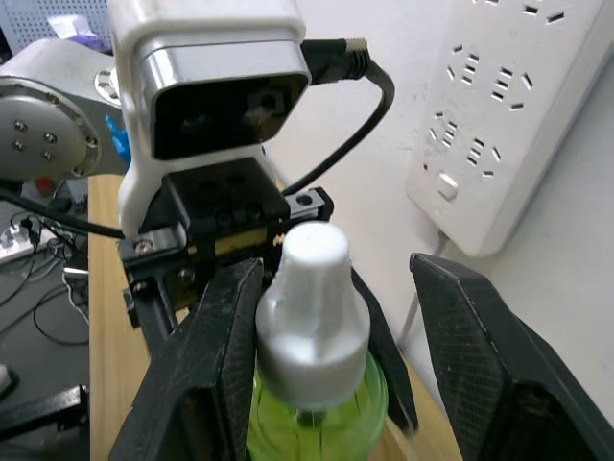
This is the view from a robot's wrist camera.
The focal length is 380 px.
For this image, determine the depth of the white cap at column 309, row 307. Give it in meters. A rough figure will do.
0.08 metres
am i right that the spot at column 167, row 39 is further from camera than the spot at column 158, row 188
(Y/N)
N
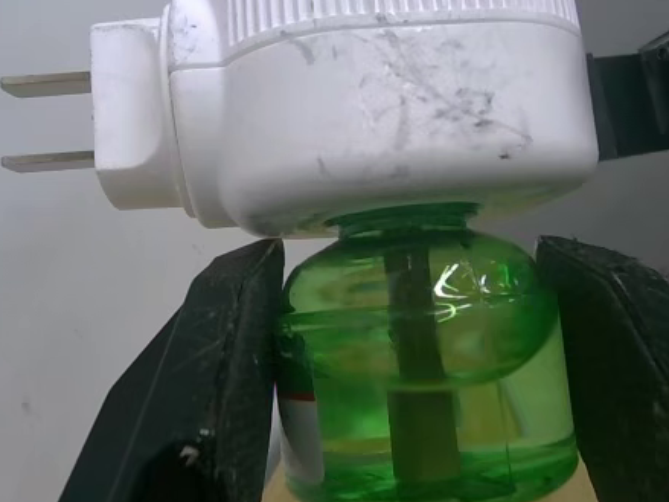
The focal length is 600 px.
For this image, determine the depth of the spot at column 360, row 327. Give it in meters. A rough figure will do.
0.07 metres
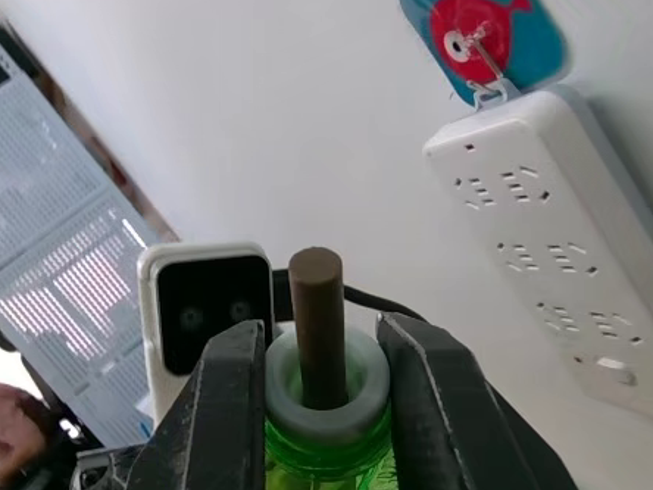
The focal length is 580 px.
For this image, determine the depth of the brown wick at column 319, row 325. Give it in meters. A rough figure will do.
0.08 metres
